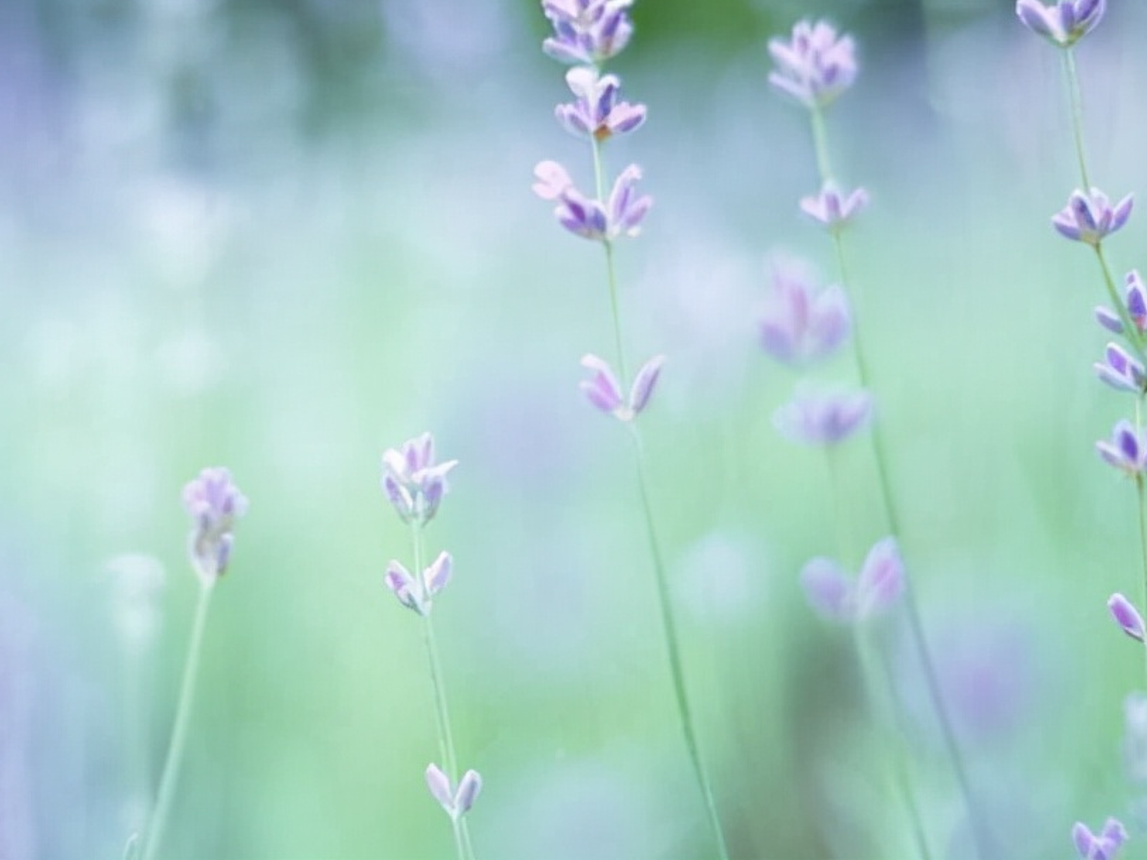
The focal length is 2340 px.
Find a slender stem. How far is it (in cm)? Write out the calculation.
Location: (894, 521)
Edge pixels: (808, 115), (982, 857)
Apparent size = √((982 - 808)² + (857 - 115)²) = 762 px
Physical size ≈ 13.2 cm
Depth = focal length × physical size / apparent size = 2340 × 13.2 / 762 = 40.5 cm
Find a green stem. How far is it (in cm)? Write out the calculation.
Location: (651, 537)
Edge pixels: (591, 141), (721, 857)
Apparent size = √((721 - 591)² + (857 - 141)²) = 728 px
Physical size ≈ 11.8 cm
Depth = focal length × physical size / apparent size = 2340 × 11.8 / 728 = 37.9 cm
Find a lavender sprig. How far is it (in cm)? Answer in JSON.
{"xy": [606, 225], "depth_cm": 39.1}
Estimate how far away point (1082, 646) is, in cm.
54.3
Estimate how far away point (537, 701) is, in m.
0.562
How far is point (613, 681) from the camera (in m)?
0.566
